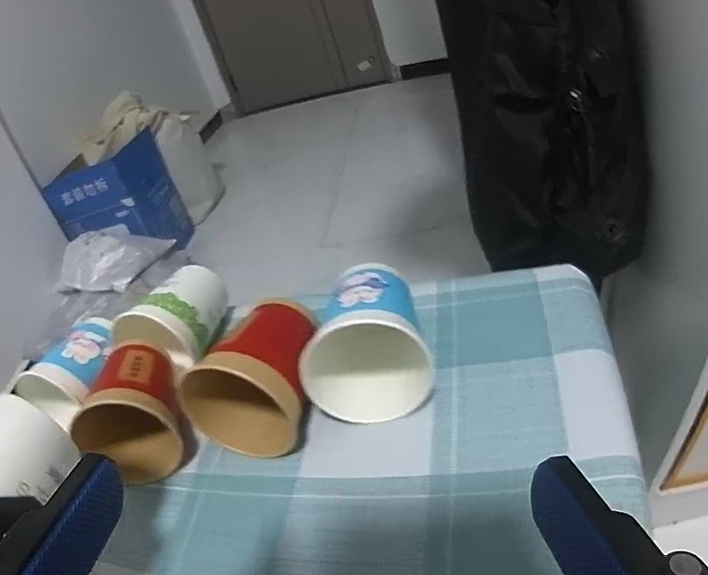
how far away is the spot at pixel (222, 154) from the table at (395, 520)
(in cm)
204.5 centimeters

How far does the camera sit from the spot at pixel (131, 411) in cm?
30.4 centimeters

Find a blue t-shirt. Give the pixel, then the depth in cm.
Blue t-shirt not found

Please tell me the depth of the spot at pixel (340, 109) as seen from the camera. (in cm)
210.3 centimeters

